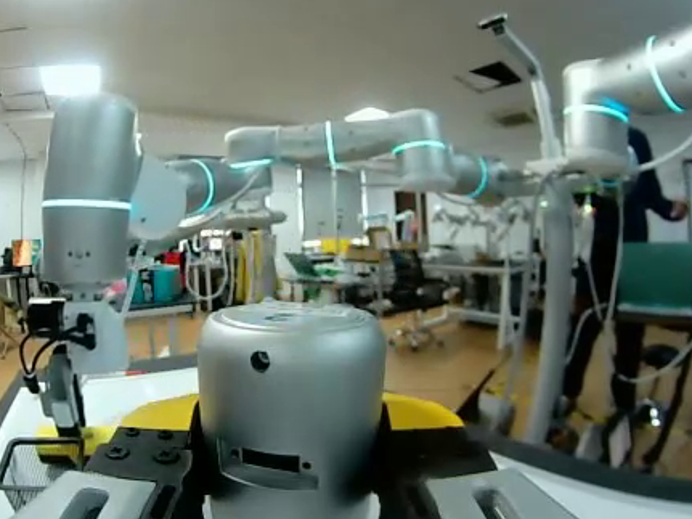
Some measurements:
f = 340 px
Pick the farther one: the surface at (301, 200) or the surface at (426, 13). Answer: surface at (301, 200)
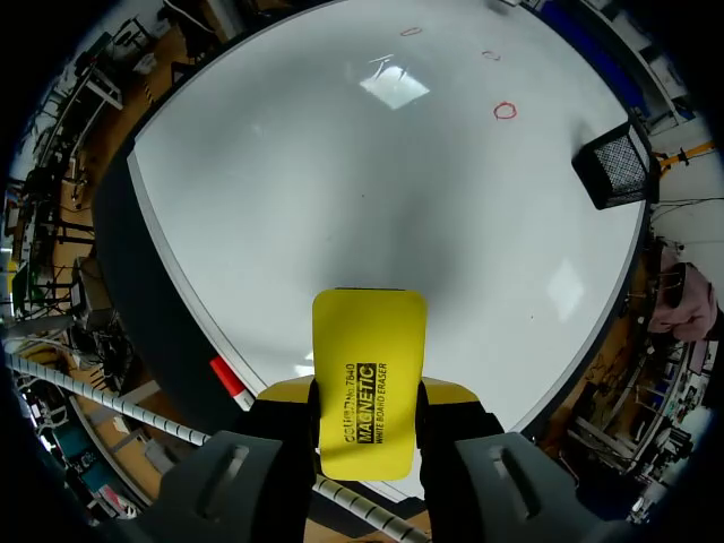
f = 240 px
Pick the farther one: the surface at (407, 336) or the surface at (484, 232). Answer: surface at (484, 232)
